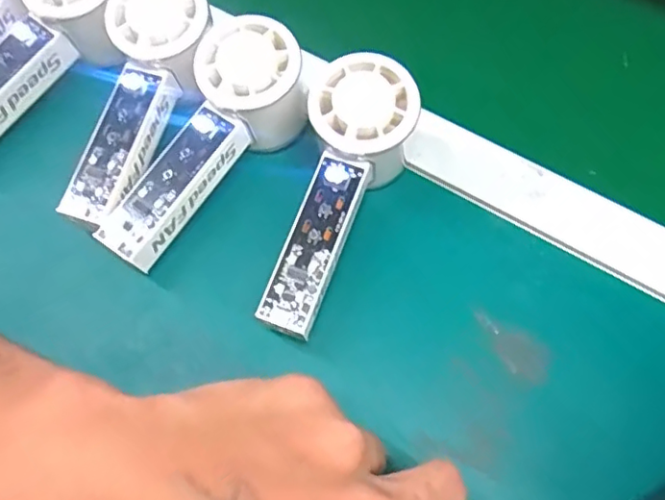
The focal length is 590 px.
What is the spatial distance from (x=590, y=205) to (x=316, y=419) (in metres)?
0.236

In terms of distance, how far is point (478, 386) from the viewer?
0.309m

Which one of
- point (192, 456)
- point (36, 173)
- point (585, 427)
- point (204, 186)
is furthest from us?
point (36, 173)

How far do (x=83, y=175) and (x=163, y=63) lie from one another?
77 millimetres

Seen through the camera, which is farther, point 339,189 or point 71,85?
point 71,85

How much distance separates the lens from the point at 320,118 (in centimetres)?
30.4

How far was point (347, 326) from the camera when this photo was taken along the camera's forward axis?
1.050 ft

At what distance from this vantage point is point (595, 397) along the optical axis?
0.300m

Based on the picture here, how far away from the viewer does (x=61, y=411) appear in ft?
0.546

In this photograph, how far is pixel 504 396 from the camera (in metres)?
0.306

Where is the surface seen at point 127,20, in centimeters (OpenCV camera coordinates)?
(-11.4, -12.8, 32.9)

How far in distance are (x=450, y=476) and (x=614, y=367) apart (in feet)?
0.440

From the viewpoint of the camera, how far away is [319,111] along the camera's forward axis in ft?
1.002

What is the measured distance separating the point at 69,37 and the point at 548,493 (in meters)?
0.363

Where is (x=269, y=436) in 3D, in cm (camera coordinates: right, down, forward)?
(-1.9, 5.7, 18.2)

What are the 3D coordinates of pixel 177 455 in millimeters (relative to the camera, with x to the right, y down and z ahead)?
(-44, 58, 167)

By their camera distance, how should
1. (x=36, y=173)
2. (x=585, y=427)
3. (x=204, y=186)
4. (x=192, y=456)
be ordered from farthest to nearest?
(x=36, y=173), (x=204, y=186), (x=585, y=427), (x=192, y=456)

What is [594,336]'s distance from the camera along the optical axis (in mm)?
311

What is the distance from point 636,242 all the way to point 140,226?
27.4 cm

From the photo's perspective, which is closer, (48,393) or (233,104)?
(48,393)

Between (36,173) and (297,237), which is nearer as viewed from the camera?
(297,237)

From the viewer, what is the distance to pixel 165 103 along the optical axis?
0.347m

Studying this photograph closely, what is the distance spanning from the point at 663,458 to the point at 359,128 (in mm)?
217
